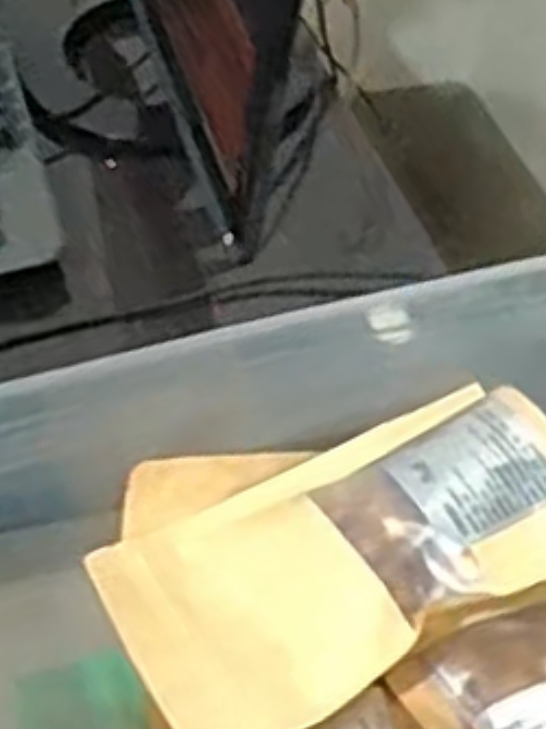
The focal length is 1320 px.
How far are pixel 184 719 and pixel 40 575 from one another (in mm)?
157

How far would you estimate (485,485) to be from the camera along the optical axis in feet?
1.79

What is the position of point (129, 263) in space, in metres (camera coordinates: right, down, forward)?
(-0.098, -0.069, 0.901)

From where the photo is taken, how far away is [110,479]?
23.11 inches

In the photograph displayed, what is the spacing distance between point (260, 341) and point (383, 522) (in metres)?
0.09

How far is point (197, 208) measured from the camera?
87.0 centimetres

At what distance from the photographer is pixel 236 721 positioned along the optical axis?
0.49 meters

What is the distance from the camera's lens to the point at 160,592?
0.58 m

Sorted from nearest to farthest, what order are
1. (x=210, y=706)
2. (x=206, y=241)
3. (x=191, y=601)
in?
1. (x=210, y=706)
2. (x=191, y=601)
3. (x=206, y=241)

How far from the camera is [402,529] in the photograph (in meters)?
0.54

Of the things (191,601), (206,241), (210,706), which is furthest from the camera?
(206,241)

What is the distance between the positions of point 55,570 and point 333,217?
2.517 feet

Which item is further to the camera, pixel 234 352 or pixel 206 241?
pixel 206 241

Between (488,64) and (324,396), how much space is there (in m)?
1.13

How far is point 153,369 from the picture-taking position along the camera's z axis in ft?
1.82

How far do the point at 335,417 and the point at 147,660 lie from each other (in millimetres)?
143

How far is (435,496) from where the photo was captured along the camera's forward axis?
54.3cm

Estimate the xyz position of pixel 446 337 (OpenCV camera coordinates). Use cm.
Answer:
(7.8, -1.2, 60.0)

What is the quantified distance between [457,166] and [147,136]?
2.124 feet

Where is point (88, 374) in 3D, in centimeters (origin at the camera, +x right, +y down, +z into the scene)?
(-7.7, 0.4, 54.7)

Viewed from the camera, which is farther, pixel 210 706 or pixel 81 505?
pixel 81 505

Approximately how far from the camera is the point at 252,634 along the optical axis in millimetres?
533
